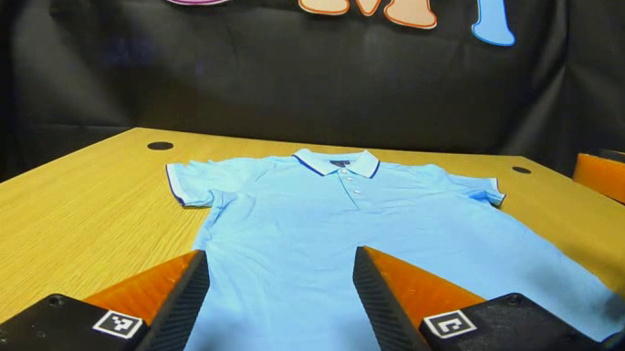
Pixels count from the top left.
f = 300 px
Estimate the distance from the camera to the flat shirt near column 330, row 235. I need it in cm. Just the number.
30.0
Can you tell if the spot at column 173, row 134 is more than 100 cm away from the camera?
No.
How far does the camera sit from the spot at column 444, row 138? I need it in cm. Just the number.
68.7
